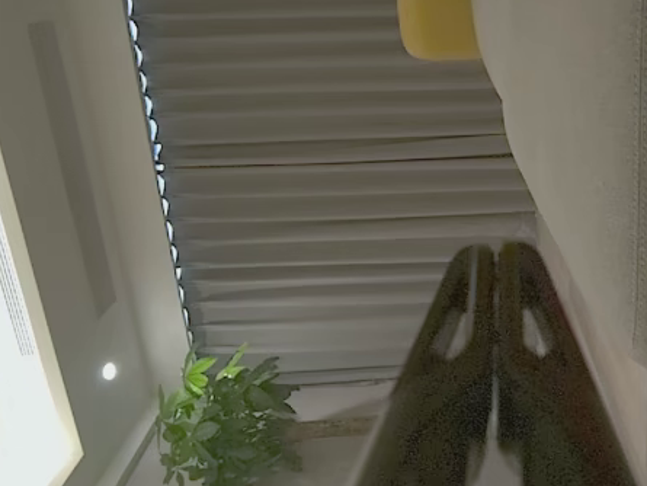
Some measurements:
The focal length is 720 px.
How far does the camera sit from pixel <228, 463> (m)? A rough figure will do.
3.6
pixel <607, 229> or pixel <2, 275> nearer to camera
pixel <607, 229>
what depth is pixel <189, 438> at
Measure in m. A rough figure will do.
3.6
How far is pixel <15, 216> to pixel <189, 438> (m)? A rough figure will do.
1.2
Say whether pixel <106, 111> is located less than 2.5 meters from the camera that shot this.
no
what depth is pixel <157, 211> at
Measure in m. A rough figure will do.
4.1
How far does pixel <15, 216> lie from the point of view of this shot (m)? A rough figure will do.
3.4
